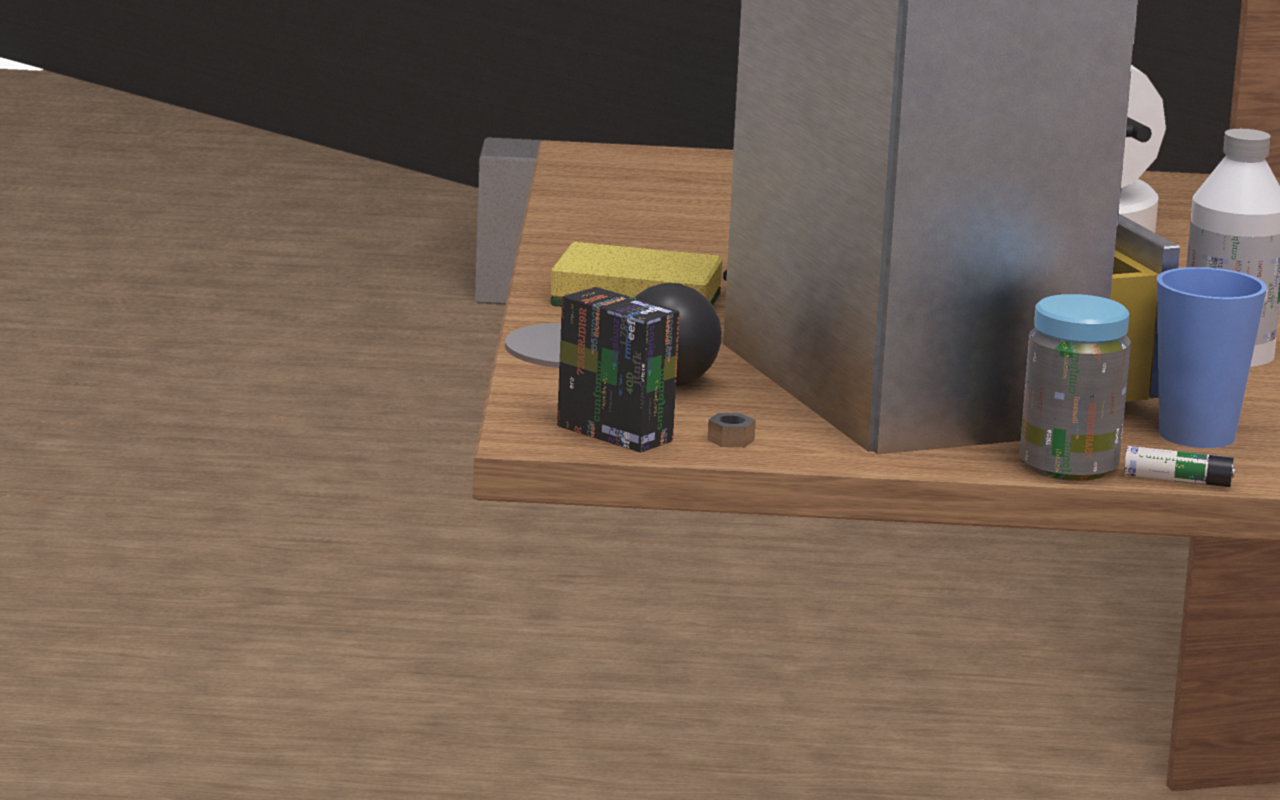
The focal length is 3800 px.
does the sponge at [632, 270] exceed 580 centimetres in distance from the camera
No.
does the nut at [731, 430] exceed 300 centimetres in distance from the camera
No.
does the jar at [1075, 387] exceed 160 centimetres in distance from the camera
Yes.
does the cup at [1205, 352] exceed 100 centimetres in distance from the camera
Yes.
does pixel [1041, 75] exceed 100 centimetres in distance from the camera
Yes.
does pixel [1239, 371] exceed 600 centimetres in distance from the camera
No.
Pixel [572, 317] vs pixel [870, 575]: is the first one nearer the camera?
Yes.
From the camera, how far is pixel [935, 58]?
228 centimetres.
